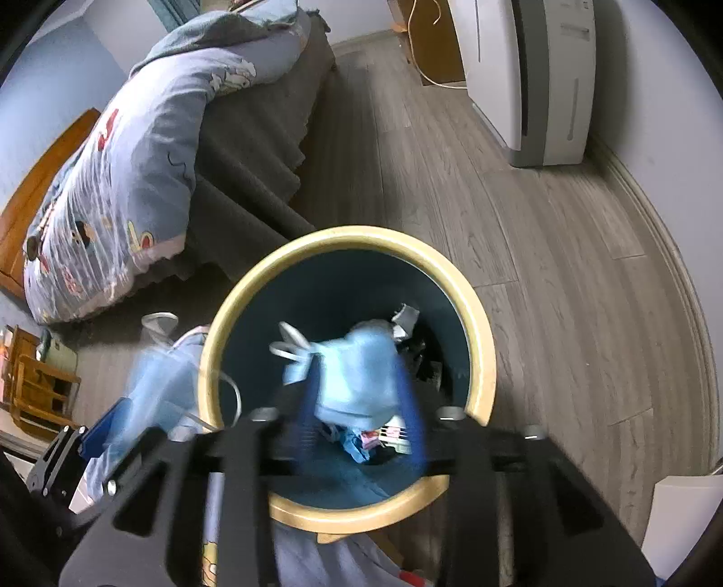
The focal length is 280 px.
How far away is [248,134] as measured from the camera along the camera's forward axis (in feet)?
1.30

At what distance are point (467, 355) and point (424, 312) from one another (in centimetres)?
11.3

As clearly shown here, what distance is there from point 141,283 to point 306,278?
53.9 centimetres

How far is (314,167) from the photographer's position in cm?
80.5

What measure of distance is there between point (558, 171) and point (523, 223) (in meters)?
0.23

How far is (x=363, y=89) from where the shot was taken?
104.3 centimetres

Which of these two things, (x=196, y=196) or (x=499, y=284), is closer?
(x=196, y=196)

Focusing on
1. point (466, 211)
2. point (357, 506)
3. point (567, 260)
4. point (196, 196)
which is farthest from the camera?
point (466, 211)

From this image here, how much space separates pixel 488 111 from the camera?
0.58m

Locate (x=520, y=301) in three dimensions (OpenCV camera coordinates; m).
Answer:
(0.284, 0.009, 0.426)

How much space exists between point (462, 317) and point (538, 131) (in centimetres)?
58.2

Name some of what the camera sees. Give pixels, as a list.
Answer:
- crumpled light-blue face mask (356, 379)

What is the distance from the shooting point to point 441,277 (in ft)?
0.67

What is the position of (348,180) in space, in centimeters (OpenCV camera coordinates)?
(-2.6, -31.5, 71.5)

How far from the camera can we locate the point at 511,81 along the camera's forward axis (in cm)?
37.4

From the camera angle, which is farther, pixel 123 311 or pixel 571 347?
pixel 123 311

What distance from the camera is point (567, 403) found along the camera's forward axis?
32.3 cm

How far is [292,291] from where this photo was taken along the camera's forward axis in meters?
0.30
